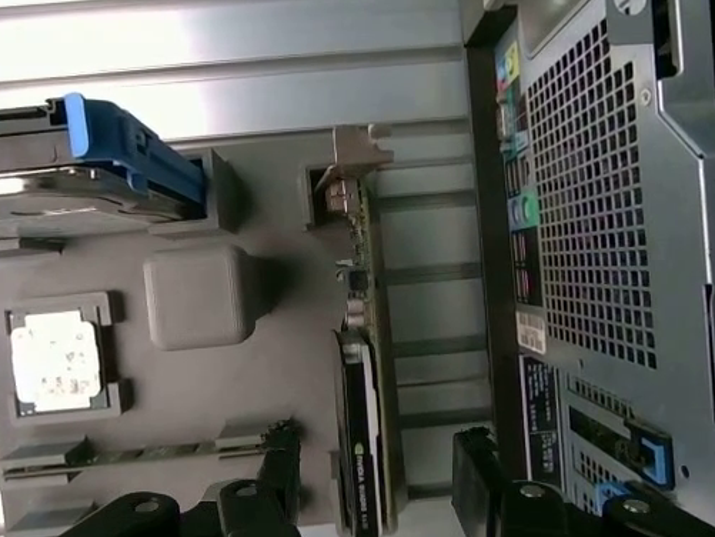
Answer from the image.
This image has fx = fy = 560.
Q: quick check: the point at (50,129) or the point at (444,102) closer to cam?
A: The point at (50,129).
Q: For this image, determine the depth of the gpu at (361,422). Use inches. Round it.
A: 9 in.
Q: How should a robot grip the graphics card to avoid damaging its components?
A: Gently, by its edges
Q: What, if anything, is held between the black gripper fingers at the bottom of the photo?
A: Nothing
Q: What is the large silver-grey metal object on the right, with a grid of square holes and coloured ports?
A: It is a desktop computer case.
